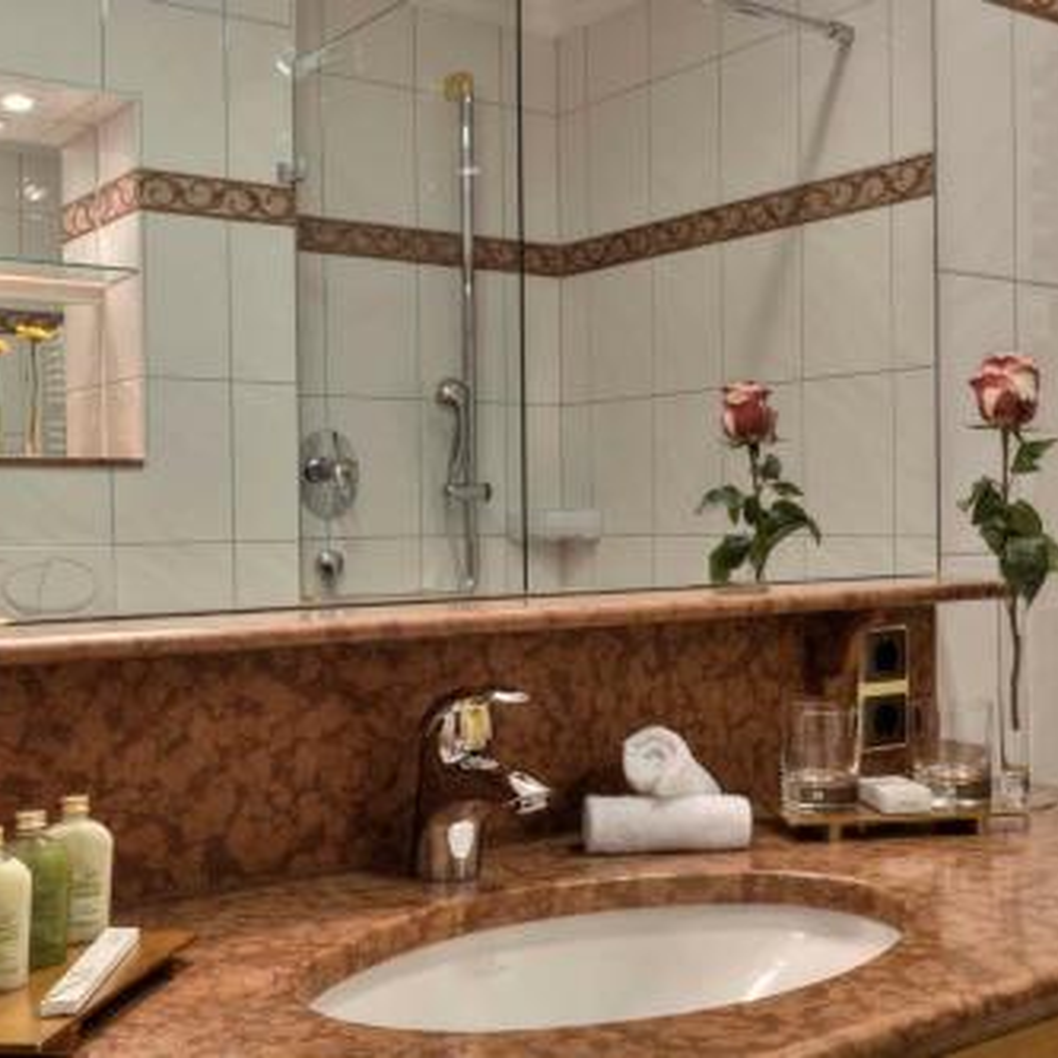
In real life, the glass tumbler @ 821,757 is about 0.1 m long.
At full length, the slender glass vase @ 1015,719 measures close to 0.2 m.
By my estimate, the glass tumbler @ 821,757 is 1.9 m from the camera.
Between the slender glass vase @ 1015,719 and the wooden amenity holder @ 23,1008, the more distant from the lens is the slender glass vase.
Along the camera's viewing axis, the rolled white towel @ 665,824 is 1.8 m out.
